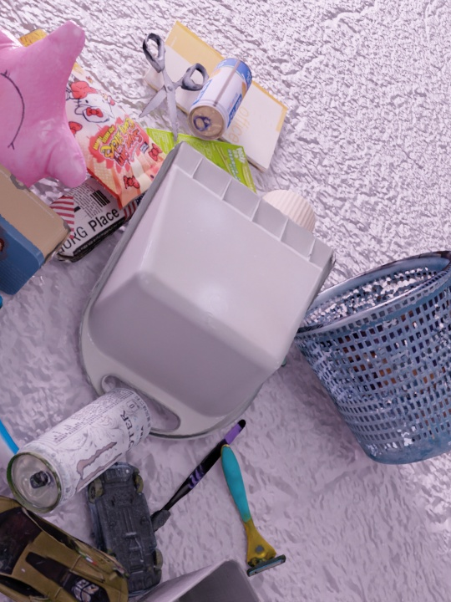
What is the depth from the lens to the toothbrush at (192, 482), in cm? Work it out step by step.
Edge pixels: (245, 423), (152, 525)
Physical span across the line of sight ~ 14.2 cm
Span in pixels = sqrt((245 - 152)**2 + (525 - 423)**2) = 138 px
Focal length ~ 770 px
Distance from the camera = focal length * physical span / span in pixels = 770 * 14.2 / 138 = 79.2 cm
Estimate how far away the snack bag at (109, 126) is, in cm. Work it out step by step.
Edge pixels: (66, 92), (150, 184)
Physical span across the line of sight ~ 13.6 cm
Span in pixels = sqrt((150 - 66)**2 + (184 - 92)**2) = 125 px
Distance from the camera = focal length * physical span / span in pixels = 770 * 13.6 / 125 = 83.8 cm
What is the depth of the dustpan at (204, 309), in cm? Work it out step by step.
Edge pixels: (279, 209), (151, 433)
Physical span across the line of sight ~ 27.0 cm
Span in pixels = sqrt((279 - 151)**2 + (433 - 209)**2) = 258 px
Distance from the camera = focal length * physical span / span in pixels = 770 * 27.0 / 258 = 80.6 cm
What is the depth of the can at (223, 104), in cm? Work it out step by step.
Edge pixels: (241, 60), (197, 136)
Physical span across the line of sight ~ 11.3 cm
Span in pixels = sqrt((241 - 197)**2 + (136 - 60)**2) = 88 px
Distance from the camera = focal length * physical span / span in pixels = 770 * 11.3 / 88 = 98.9 cm
